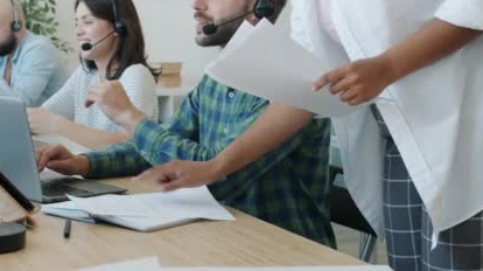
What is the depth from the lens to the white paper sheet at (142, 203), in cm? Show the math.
Edges: (70, 198), (219, 203)
Real span parallel to the image plane ≈ 26.7 cm
Span in the image = √((219 - 70)² + (203 - 198)²) = 149 px
Focal length ≈ 910 px
Depth = focal length · real span / span in the image = 910 · 26.7 / 149 = 163.1 cm
